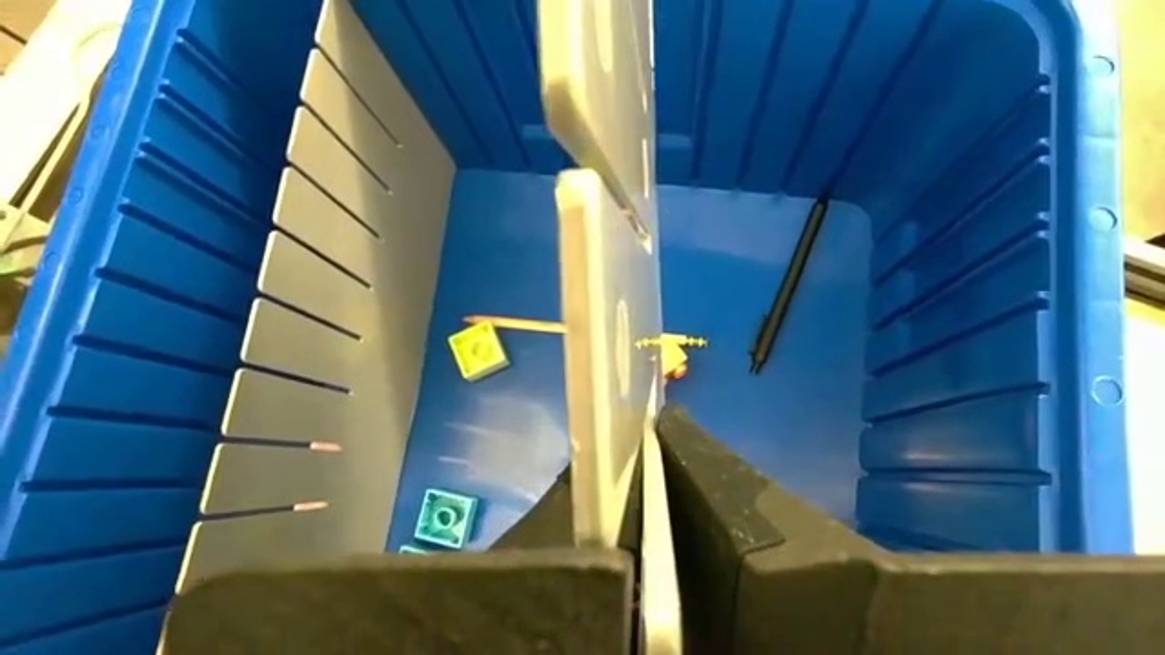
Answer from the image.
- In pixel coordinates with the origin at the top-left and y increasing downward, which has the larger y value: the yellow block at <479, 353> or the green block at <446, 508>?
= the green block
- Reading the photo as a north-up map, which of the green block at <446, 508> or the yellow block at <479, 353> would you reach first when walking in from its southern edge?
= the green block
